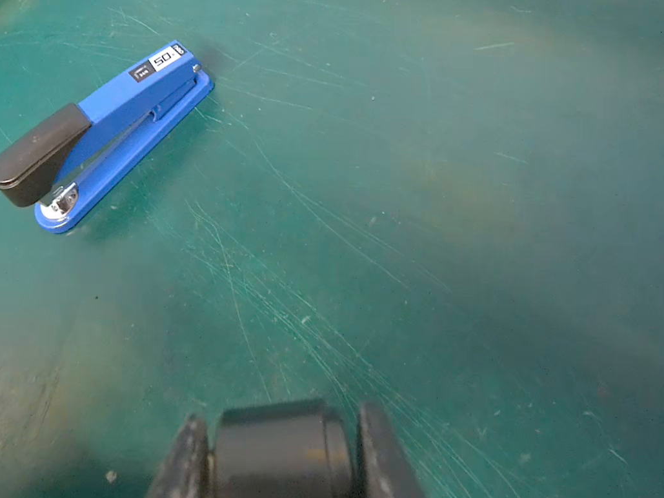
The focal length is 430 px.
The image puts the point at (x=649, y=88) at a depth of 27 centimetres.
The nearer to the camera, of the point at (x=443, y=69) and the point at (x=613, y=455), is the point at (x=613, y=455).
The camera is separated from the point at (x=603, y=121) by 27 centimetres.
Along the camera's viewing axis, the point at (x=552, y=453) is 23 centimetres out.
